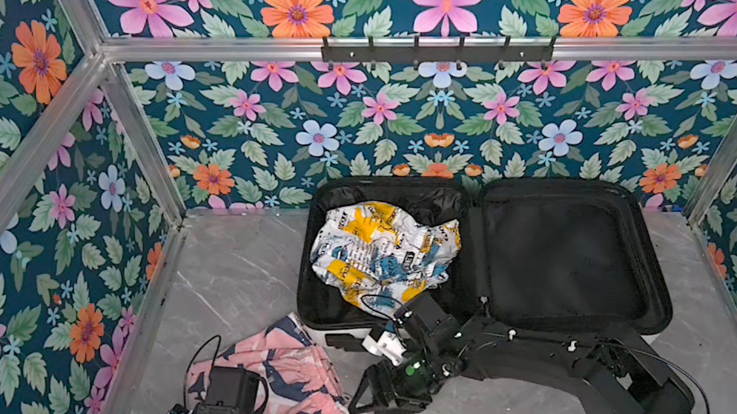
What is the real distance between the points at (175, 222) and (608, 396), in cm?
104.2
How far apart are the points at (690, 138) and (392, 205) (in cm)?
62.9
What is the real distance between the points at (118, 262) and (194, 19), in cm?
47.5
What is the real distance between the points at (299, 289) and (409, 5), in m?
0.517
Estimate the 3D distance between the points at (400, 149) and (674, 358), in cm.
66.9
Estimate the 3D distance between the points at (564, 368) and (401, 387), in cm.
31.7
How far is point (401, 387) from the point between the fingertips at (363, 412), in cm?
10.4
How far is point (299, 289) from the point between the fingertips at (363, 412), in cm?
24.3
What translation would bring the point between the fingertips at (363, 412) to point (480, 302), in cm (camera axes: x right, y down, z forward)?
19.9, -17.6, 5.8
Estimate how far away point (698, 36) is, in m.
0.947
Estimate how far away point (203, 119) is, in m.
1.074
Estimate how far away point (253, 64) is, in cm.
98.5
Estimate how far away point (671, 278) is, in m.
1.112
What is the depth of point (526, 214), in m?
1.112
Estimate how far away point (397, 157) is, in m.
1.148
